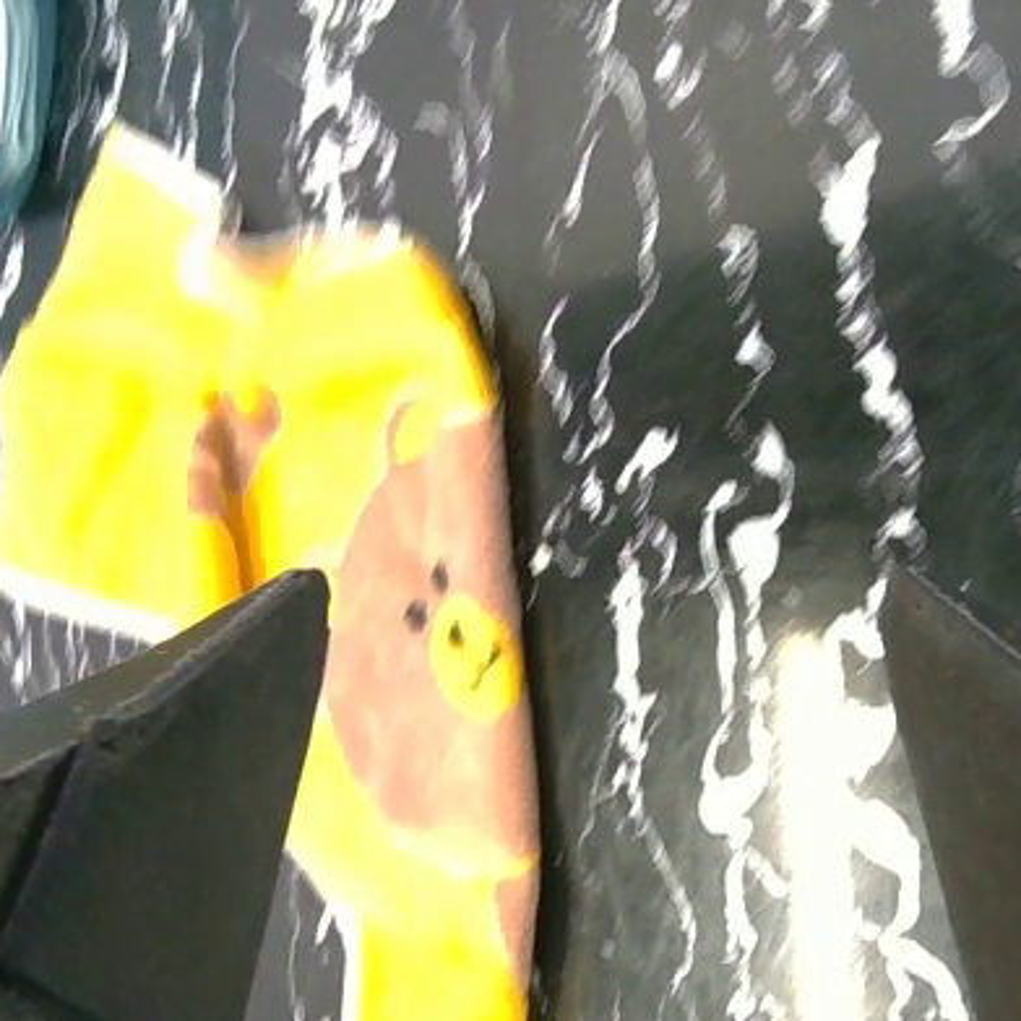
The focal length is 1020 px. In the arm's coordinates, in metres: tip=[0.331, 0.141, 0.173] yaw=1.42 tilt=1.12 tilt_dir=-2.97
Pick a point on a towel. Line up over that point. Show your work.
Towel: pixel (235, 412)
Where the gripper would land: (924, 607)
Offset right in the picture ≈ -0.281 m
Offset up in the picture ≈ 0.084 m
Picture right, in the arm's axes = (cos(yaw), sin(yaw)) = (cos(1.42), sin(1.42)) = (0.150, 0.989)
Picture up, in the arm's axes = (-sin(yaw), cos(yaw)) = (-0.989, 0.150)
Move = offset right × picture right + offset up × picture up = -0.281 × (0.150, 0.989) + 0.084 × (-0.989, 0.150) = (-0.125, -0.265) m
Goal = tip + move = (0.331, 0.141) + (-0.125, -0.265) = (0.206, -0.124) m
Distance to move = √((-0.125)² + (-0.265)²) = 0.293 m
Lined up before the move (within 0.02 m)? 0.293 ≥ 0.02, so no
